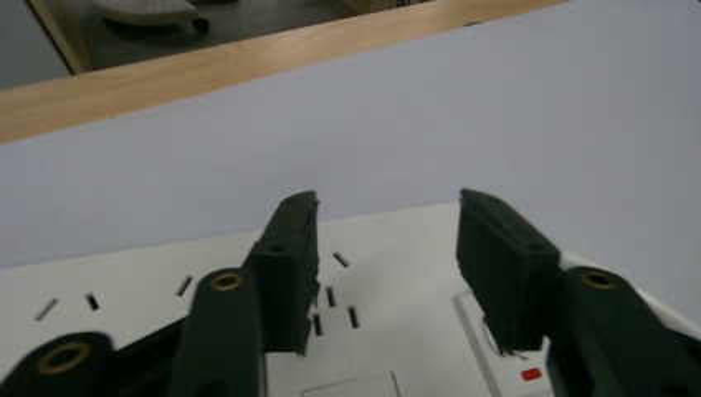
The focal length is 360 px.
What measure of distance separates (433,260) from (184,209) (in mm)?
124

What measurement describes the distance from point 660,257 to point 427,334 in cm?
14.4

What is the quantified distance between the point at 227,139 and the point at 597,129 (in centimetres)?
24.4

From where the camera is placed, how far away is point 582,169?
0.712ft

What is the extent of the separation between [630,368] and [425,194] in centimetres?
14.9

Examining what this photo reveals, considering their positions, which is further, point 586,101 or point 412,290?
point 586,101

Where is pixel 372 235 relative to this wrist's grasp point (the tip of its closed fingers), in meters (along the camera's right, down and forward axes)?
(-0.001, 0.008, 0.034)

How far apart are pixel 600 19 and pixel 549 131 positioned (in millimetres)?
218

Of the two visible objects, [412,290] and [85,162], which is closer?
[412,290]

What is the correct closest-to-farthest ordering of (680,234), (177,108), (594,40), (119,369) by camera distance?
(119,369) → (680,234) → (177,108) → (594,40)

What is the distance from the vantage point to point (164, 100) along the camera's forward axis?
26.6cm

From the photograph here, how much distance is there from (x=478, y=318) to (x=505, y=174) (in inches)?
4.32

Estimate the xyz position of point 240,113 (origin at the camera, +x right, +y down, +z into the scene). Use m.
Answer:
(-0.071, -0.055, 0.230)

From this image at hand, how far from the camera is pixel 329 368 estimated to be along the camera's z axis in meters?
0.114

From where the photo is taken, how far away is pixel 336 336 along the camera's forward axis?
0.120 meters

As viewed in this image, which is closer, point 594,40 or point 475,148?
point 475,148

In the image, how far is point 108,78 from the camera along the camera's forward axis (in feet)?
0.914

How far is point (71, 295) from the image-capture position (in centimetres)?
12.4

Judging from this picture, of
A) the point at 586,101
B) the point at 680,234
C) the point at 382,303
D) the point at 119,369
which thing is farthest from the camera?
the point at 586,101

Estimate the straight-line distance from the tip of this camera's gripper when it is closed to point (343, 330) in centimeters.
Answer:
4.0

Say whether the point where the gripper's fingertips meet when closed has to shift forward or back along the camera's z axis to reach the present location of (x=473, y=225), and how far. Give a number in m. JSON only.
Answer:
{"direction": "back", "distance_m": 0.021}

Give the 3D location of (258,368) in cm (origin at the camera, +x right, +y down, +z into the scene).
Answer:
(-1.3, 2.4, 5.0)

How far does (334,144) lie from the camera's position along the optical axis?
0.217 m

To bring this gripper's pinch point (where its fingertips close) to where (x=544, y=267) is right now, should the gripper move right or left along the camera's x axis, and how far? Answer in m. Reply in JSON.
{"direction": "right", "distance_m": 0.029}

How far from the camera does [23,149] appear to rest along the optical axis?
0.652 ft

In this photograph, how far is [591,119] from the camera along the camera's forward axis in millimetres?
250

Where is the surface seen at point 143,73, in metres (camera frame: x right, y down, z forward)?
(-0.167, -0.100, 0.286)
